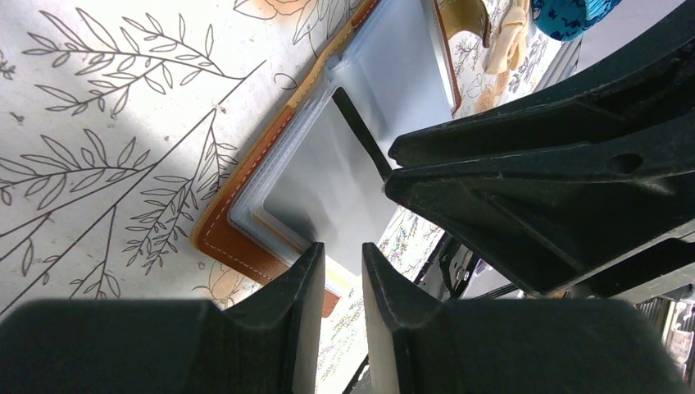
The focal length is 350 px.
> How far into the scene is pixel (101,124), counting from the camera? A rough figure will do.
9cm
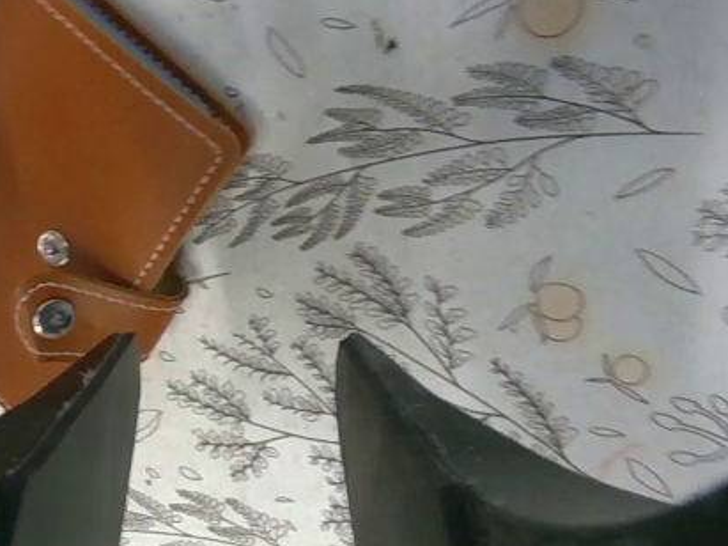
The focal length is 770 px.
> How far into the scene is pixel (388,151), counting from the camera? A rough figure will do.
17cm
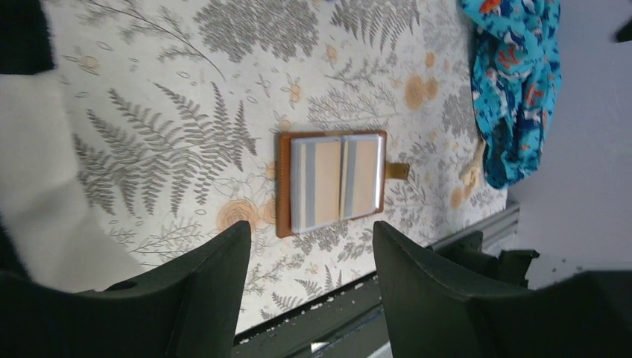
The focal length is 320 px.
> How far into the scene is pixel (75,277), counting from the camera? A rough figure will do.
14cm
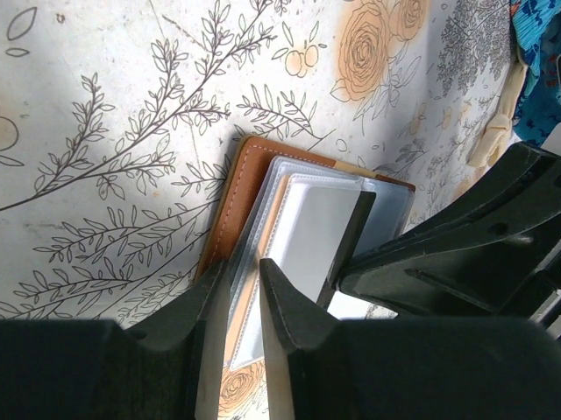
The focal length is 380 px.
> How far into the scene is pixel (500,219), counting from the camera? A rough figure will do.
19cm
